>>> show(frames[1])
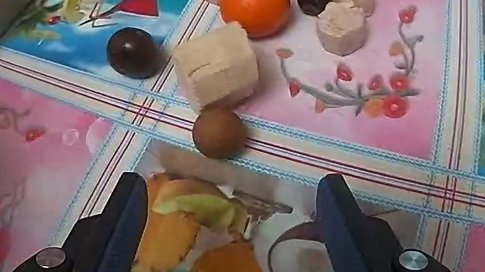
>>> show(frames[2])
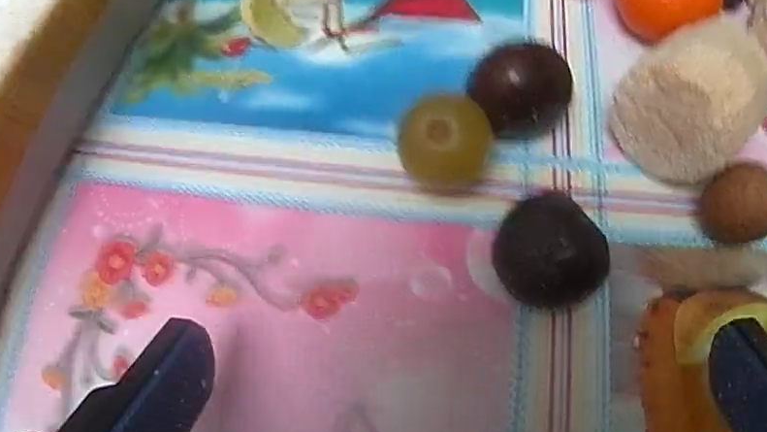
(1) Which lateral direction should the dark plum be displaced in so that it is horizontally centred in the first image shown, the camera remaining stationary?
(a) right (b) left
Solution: (a)
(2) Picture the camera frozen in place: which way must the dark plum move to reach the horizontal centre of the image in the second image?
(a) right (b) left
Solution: (b)
